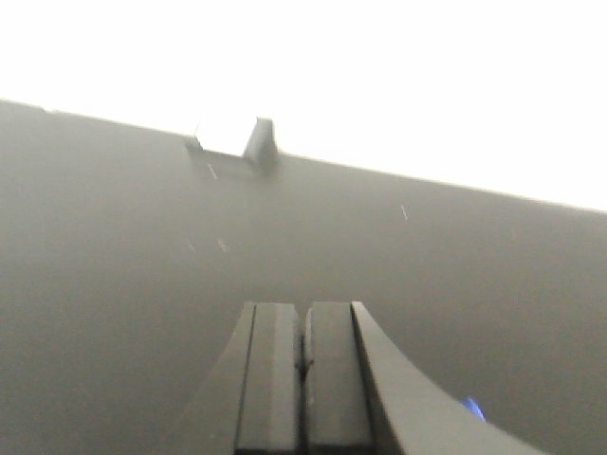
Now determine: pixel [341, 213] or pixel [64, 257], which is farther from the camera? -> pixel [341, 213]
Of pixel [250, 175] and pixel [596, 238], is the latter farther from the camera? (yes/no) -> no
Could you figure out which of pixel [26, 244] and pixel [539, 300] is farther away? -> pixel [26, 244]
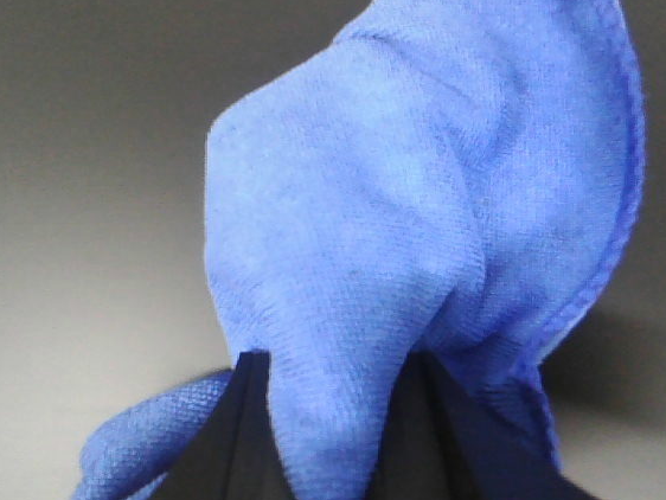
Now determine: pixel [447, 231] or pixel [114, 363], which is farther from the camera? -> pixel [114, 363]
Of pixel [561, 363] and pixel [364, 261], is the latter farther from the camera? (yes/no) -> no
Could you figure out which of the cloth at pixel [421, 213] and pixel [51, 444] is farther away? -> pixel [51, 444]
